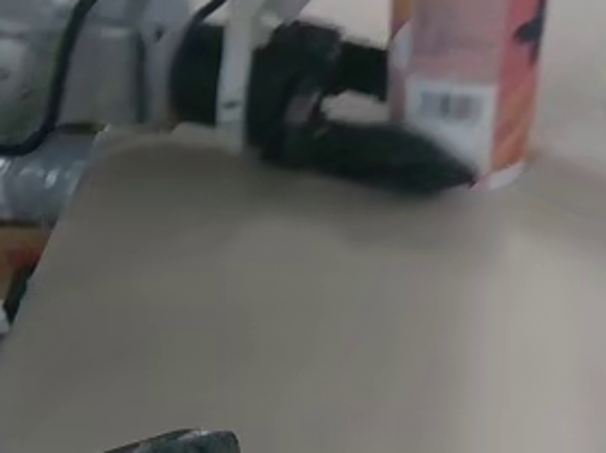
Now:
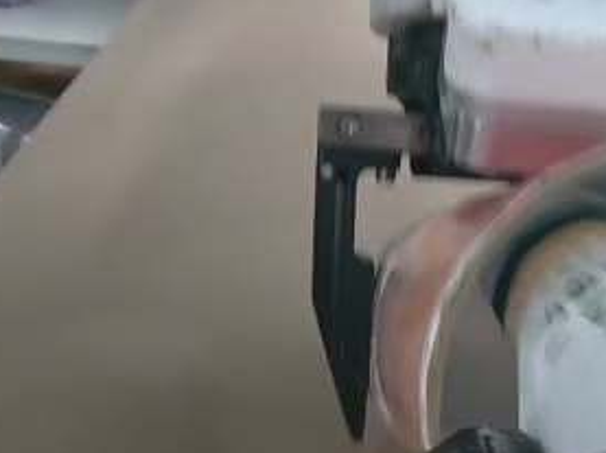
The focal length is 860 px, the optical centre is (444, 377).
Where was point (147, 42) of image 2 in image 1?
hidden
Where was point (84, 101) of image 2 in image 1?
hidden
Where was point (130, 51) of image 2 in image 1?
hidden
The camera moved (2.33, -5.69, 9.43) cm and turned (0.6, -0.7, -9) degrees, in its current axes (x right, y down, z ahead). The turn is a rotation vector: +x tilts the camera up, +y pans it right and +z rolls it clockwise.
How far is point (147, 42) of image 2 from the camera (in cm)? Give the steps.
Match in image 1: hidden, so can't triangulate
Depth by eye ≈ 44.2 cm
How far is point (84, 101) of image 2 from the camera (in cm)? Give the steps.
Match in image 1: hidden, so can't triangulate
Depth by eye ≈ 38.4 cm
